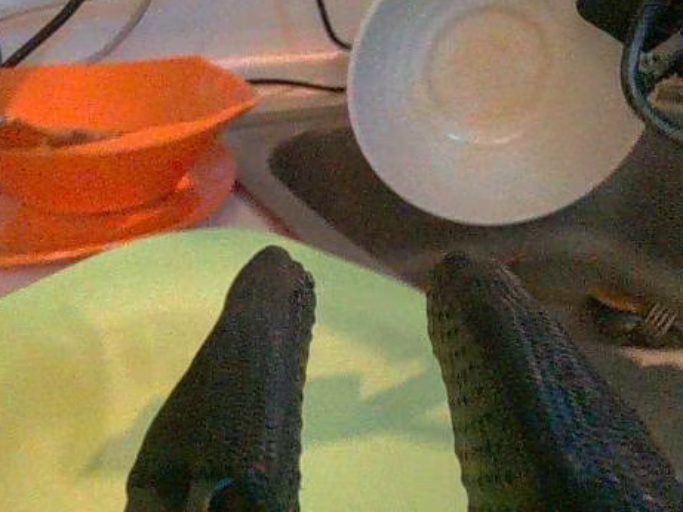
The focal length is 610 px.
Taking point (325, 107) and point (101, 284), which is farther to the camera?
point (325, 107)

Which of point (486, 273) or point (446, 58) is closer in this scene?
point (486, 273)

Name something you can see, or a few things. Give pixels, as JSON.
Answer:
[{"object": "fork", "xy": [646, 317]}]

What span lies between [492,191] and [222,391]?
0.368 metres

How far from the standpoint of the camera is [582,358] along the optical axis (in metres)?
0.072

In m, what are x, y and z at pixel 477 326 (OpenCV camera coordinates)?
(0.018, 0.009, 0.079)

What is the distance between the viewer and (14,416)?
0.197m

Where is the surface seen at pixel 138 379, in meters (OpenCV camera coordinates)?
(-0.075, 0.046, 0.217)

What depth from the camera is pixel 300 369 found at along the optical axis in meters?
0.075

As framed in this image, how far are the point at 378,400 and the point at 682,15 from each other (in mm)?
230

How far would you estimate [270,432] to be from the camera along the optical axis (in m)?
0.062

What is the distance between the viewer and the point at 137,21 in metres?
0.494

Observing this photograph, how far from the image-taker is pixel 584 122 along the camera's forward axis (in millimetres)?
390

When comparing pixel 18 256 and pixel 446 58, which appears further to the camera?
pixel 446 58

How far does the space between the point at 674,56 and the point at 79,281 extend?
0.293 metres

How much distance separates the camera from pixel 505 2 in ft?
1.231

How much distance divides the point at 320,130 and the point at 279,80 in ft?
0.317

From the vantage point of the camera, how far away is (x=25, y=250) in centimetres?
27.8
